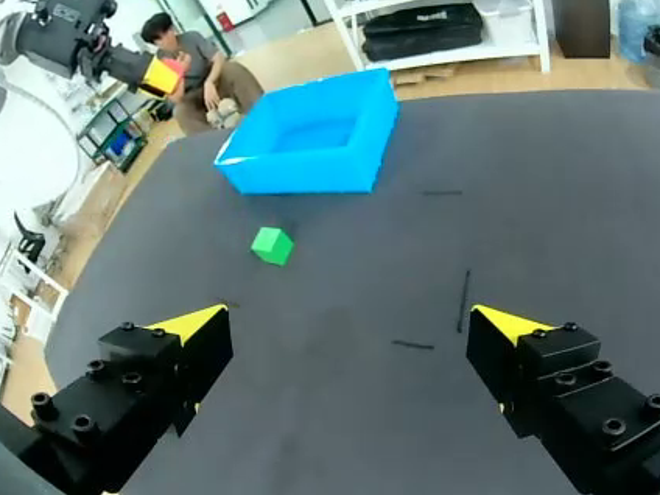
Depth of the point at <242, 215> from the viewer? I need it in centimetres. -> 46.6 cm.
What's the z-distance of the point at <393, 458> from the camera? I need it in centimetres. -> 21.7 cm.
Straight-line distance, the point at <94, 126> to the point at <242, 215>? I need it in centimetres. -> 399.9 cm.
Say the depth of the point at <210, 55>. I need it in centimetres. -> 172.1 cm.
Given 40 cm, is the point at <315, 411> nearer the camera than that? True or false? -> True.
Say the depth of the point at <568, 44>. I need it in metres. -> 1.190 m.
